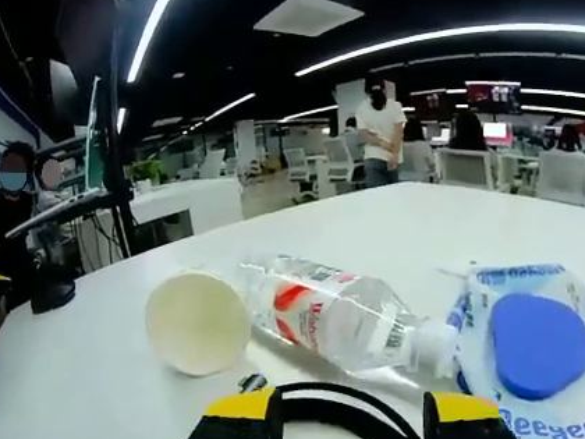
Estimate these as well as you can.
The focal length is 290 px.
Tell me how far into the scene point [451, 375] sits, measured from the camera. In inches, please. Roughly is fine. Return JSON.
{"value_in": 6}
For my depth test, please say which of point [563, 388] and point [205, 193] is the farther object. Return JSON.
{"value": "point [205, 193]"}
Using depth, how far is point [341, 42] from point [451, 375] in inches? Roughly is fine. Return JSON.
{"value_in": 192}
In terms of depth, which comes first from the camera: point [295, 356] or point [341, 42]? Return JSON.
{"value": "point [295, 356]"}
